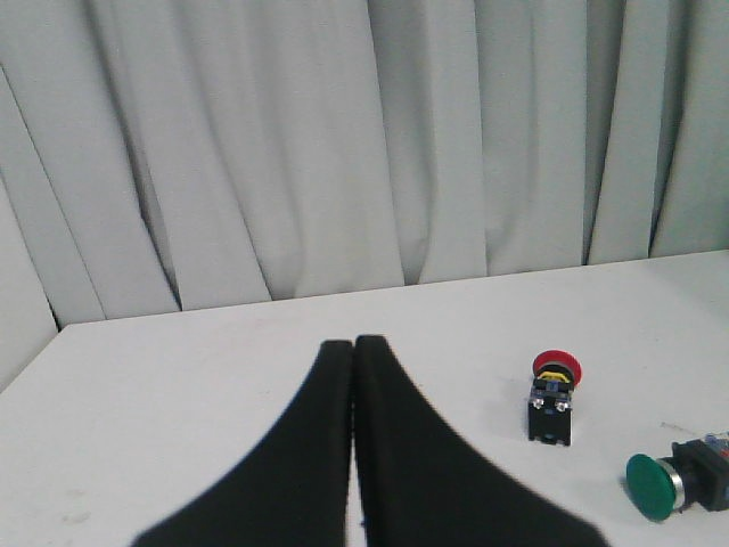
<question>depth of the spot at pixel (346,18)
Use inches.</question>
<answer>22 in</answer>
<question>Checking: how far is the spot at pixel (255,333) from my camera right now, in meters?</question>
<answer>0.65 m</answer>
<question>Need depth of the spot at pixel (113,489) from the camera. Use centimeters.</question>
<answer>44 cm</answer>
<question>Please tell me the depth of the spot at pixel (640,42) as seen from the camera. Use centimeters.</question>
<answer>60 cm</answer>
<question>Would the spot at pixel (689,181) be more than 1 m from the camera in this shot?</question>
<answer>No</answer>
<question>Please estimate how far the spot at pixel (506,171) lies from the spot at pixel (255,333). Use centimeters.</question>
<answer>35 cm</answer>
